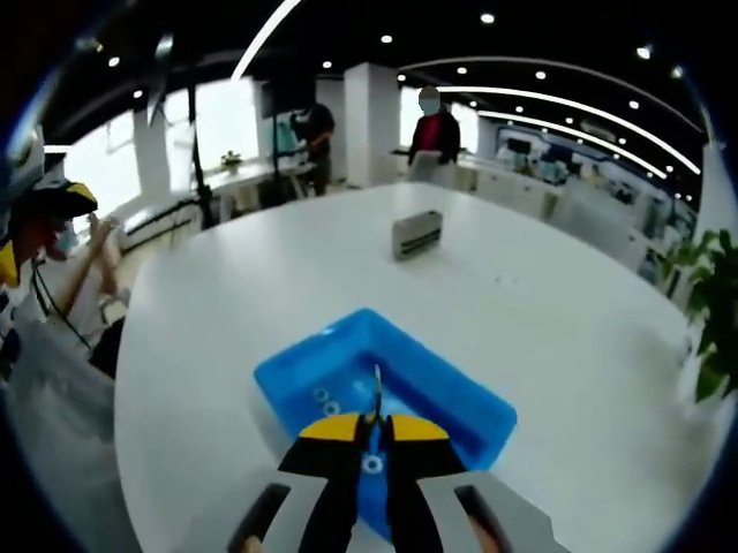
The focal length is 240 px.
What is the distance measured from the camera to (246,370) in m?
0.23

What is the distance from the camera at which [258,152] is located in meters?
3.20

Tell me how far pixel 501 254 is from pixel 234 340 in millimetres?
503

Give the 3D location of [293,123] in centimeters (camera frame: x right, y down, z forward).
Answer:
(-57.8, -124.8, 141.7)

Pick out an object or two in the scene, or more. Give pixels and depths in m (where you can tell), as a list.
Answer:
- container (450, 398): 0.177 m
- tweezers (377, 391)

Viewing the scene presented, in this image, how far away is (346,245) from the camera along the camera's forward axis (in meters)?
0.47

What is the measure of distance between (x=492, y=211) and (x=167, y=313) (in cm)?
91.9

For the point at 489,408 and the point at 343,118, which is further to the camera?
the point at 343,118

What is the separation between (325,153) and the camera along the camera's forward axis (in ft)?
7.22

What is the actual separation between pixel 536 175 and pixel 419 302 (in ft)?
17.30

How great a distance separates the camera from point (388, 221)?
1.923 feet

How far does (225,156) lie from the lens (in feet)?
7.19

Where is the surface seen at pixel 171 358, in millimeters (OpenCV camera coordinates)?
(-258, 84, 228)

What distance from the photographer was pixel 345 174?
163.11 inches

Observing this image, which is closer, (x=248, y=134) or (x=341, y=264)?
(x=341, y=264)

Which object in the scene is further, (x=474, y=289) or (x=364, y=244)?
(x=364, y=244)

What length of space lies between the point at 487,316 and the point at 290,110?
1.76 metres

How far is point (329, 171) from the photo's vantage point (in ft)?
7.78
